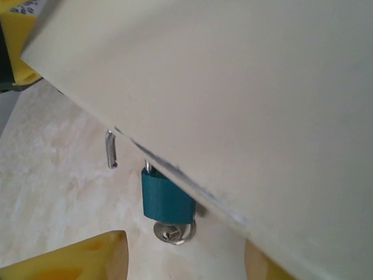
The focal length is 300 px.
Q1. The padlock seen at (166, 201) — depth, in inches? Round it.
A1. about 5 in

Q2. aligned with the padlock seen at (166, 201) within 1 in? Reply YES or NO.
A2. YES

